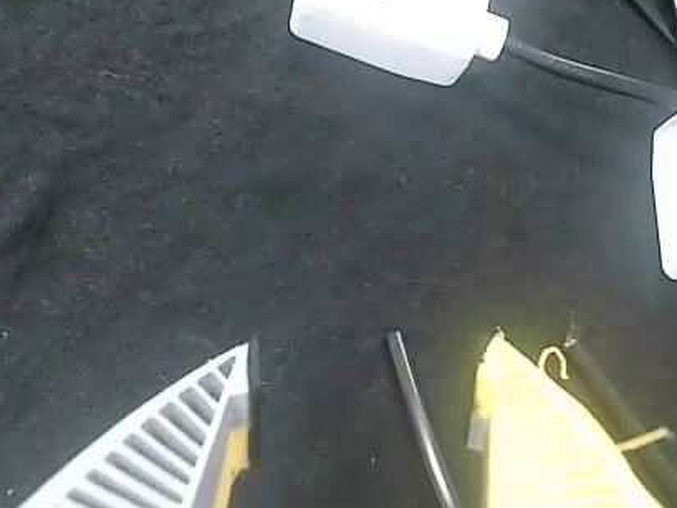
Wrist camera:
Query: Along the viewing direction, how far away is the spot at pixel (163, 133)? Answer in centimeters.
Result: 19.3
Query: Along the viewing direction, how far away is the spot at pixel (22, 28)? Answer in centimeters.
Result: 19.3
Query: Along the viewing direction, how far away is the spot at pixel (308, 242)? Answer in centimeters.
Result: 19.3
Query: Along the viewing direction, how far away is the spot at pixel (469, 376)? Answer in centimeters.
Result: 19.2
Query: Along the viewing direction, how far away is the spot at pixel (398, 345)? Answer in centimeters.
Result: 18.9
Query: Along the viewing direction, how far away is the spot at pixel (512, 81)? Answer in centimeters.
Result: 22.4
